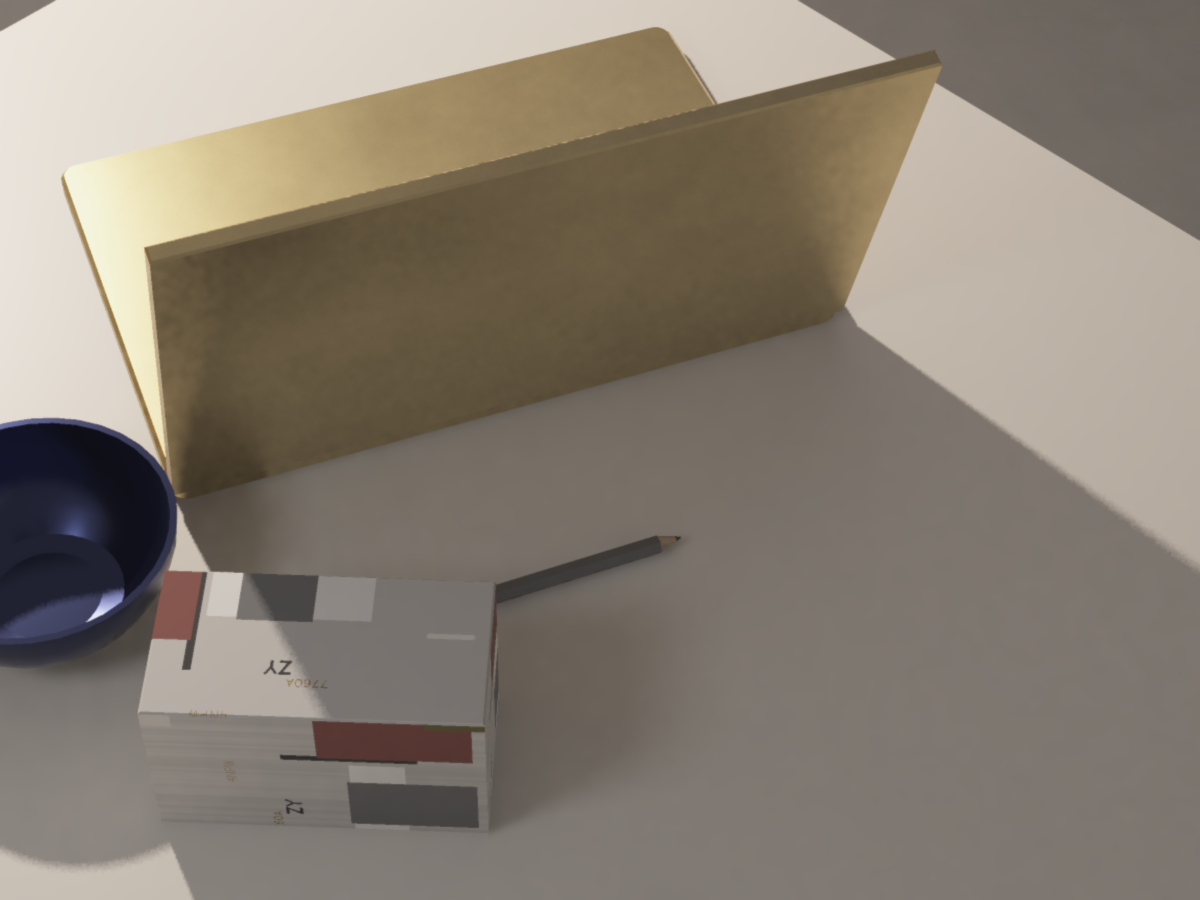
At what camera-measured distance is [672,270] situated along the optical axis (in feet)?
3.39

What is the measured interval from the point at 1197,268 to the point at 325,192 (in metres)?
0.42

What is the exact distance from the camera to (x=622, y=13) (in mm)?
1284

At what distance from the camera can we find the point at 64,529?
104.3cm

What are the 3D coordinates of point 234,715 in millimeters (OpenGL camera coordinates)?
(-134, -98, -900)

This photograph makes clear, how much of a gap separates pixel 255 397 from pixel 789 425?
9.67 inches

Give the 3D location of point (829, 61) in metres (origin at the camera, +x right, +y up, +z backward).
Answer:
(0.118, 0.200, -1.261)

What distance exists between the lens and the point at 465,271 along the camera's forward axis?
969mm

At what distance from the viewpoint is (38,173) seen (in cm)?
119.7

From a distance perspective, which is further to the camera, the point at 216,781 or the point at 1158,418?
the point at 1158,418

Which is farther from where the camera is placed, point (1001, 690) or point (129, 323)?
point (129, 323)

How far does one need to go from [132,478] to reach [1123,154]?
153.9cm

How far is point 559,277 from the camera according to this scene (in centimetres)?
100.3

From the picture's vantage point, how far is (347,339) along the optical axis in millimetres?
984

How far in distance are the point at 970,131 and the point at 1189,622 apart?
1.025 ft

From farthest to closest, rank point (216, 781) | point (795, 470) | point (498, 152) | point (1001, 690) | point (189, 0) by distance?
1. point (189, 0)
2. point (498, 152)
3. point (795, 470)
4. point (1001, 690)
5. point (216, 781)

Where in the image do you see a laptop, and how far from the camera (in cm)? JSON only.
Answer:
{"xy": [477, 245], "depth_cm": 95.4}

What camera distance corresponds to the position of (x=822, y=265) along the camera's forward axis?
1.08m
